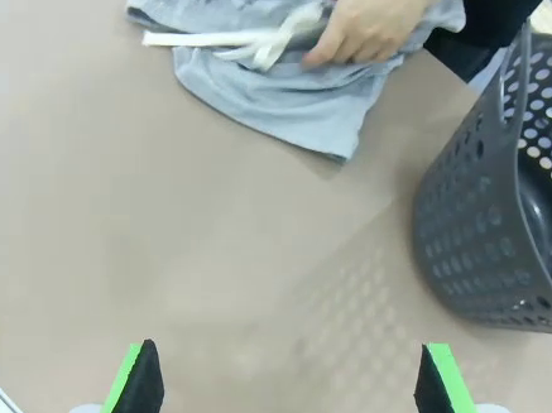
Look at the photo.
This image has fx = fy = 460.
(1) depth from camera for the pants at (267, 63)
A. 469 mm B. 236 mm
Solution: A.
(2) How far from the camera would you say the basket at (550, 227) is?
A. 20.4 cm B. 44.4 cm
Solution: B.
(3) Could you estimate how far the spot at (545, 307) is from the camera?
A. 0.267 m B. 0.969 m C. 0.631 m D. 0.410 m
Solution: A.
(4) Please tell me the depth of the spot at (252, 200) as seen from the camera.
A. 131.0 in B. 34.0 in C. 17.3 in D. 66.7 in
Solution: C.
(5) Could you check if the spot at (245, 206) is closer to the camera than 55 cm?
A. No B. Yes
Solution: B.
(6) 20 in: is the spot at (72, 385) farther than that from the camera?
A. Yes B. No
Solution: B.
